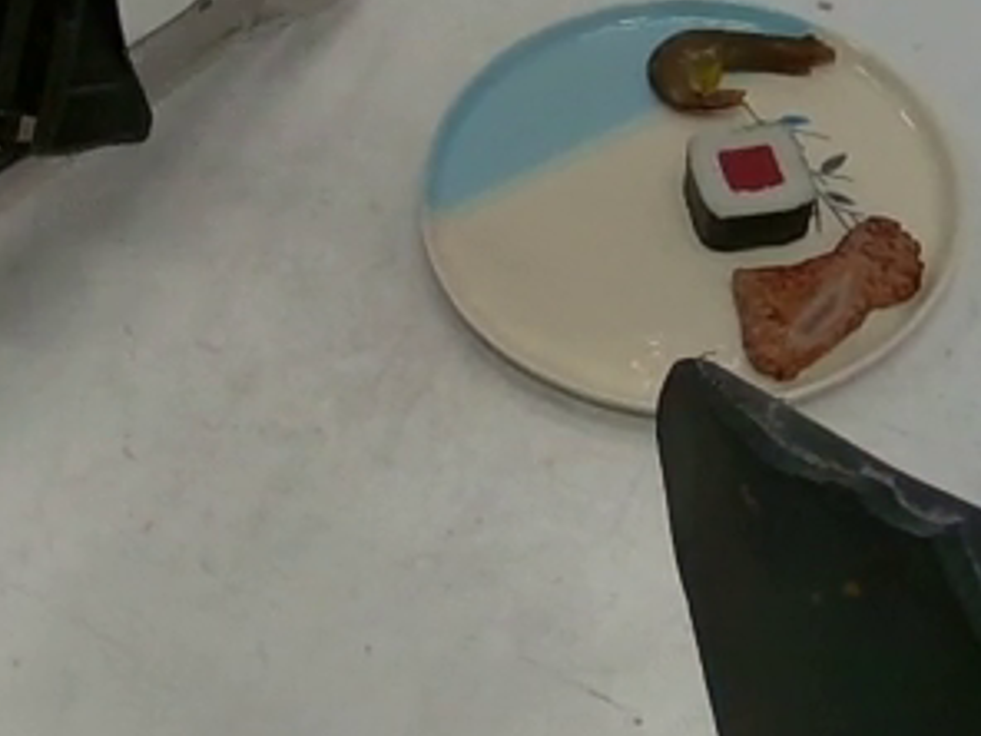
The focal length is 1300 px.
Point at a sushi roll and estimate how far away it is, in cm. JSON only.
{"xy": [747, 174], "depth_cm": 48.8}
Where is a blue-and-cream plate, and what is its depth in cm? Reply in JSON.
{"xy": [565, 250], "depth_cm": 51.4}
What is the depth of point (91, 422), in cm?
51.3
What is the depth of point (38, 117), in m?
0.439
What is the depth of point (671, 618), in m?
0.427
